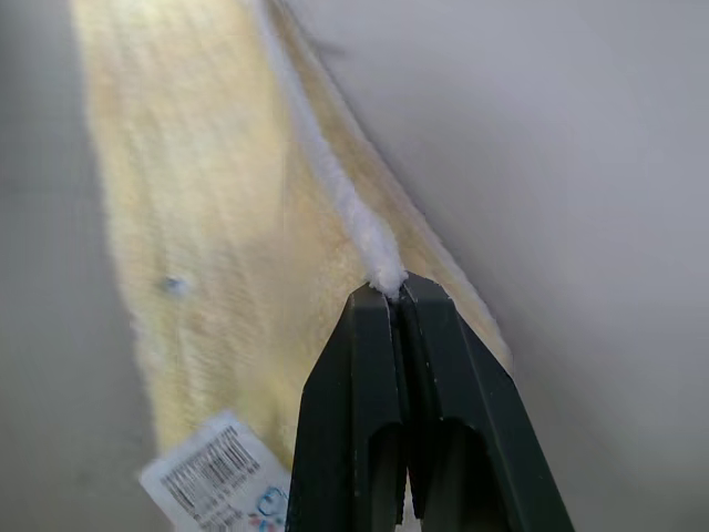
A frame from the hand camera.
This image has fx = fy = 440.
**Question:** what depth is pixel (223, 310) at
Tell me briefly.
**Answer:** About 137 mm from the camera.

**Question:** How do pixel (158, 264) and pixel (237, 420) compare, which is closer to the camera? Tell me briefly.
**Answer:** Pixel (237, 420), I think.

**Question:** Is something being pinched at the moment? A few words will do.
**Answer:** Yes, the cloth's white edge.

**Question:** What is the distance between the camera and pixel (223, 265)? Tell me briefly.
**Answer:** Roughly 145 mm.

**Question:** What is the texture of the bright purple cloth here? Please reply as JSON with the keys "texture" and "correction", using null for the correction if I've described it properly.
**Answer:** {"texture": "soft and fuzzy", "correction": "The cloth is pale yellow, not bright purple."}

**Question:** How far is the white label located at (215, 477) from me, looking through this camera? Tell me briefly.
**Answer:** Its depth is about 127 mm.

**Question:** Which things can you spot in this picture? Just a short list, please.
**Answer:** Yellow fuzzy cloth, white barcode label, black gripper jaws, grey surface

